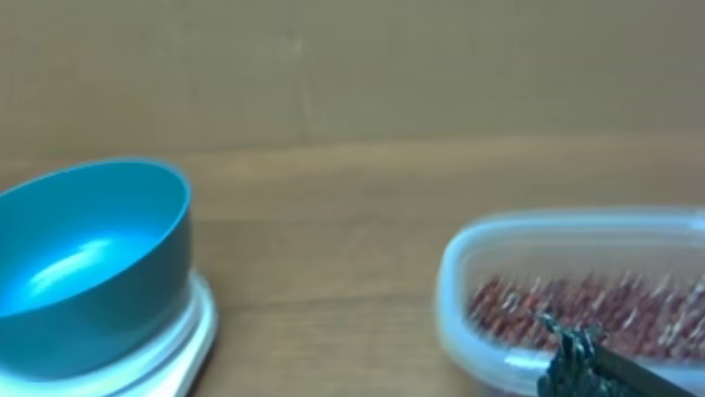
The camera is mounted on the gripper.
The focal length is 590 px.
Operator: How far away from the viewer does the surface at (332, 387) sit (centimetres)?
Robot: The camera is 34.9 cm from the surface at (332, 387).
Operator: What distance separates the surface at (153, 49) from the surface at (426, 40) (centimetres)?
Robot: Around 29.9 cm.
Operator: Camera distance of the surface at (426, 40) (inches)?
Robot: It's about 23.0 in away.
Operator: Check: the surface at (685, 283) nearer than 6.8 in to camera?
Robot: No.
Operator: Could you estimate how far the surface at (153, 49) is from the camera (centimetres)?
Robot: Maybe 62.8 cm.
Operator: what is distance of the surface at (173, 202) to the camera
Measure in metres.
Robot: About 0.383 m from the camera.
